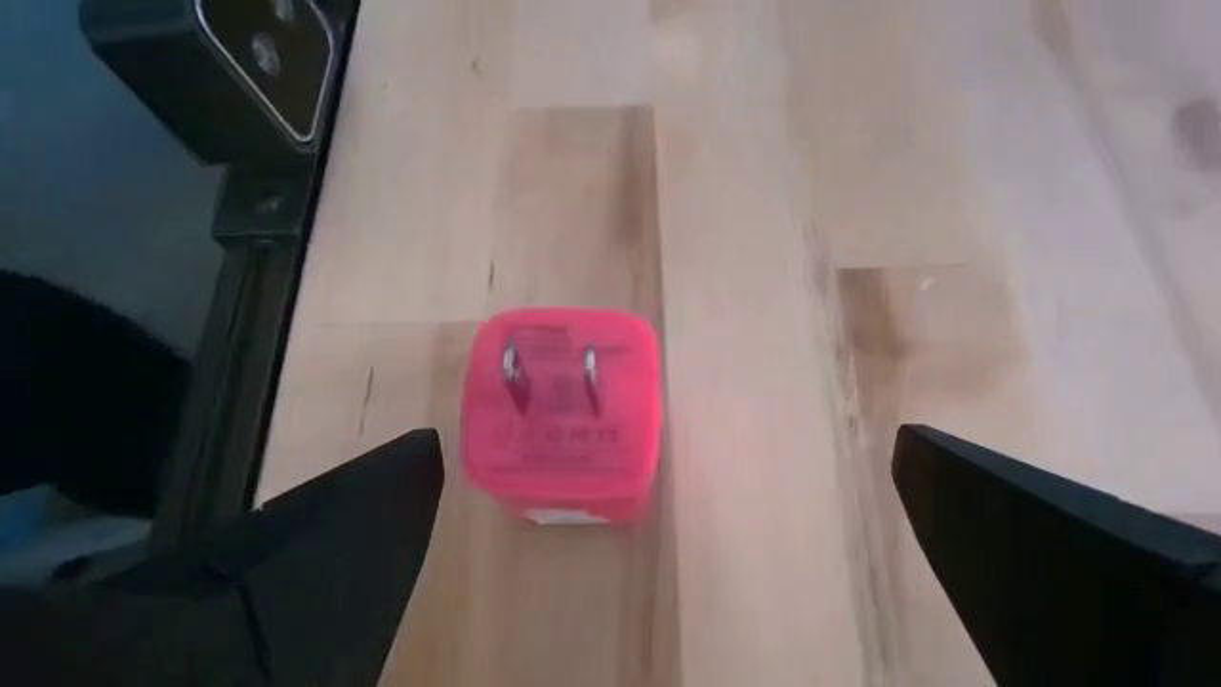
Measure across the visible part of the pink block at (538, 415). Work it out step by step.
True span ≈ 3.4 cm
Edges: (462, 415), (661, 415)
Span in pixels = 661 − 462 = 199 px
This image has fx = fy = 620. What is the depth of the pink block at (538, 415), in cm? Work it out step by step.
Depth = focal length × true span ÷ span in pixels = 620 × 3.4 ÷ 199 = 10.6 cm
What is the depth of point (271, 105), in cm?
14.8
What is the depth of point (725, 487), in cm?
13.9
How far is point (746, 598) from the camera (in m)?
0.130
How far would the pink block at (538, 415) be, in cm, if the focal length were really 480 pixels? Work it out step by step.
Depth = focal length × true span ÷ span in pixels = 480 × 3.4 ÷ 199 = 8.2 cm
